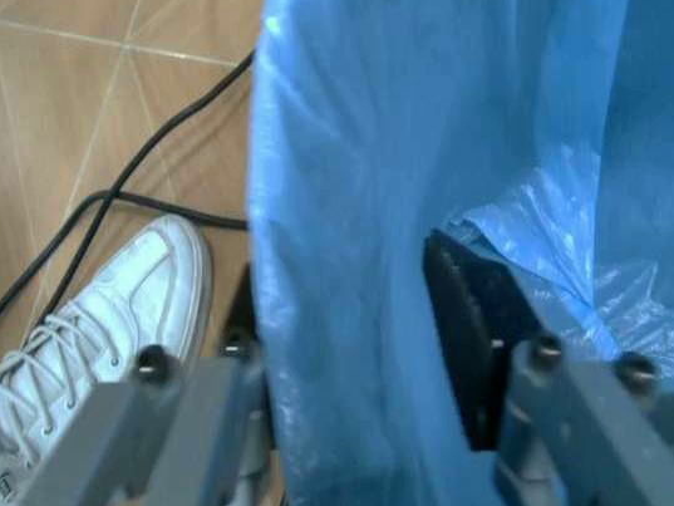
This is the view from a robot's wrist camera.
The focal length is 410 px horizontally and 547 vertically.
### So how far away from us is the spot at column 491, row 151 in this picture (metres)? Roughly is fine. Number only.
0.22

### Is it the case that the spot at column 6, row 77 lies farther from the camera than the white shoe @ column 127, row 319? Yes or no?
Yes.

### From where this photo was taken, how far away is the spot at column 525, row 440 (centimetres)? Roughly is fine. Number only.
9

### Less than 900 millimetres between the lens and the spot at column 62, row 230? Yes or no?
Yes.

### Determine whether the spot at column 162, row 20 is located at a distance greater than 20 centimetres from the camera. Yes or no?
Yes.

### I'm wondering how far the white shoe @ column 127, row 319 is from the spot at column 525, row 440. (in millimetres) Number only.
282

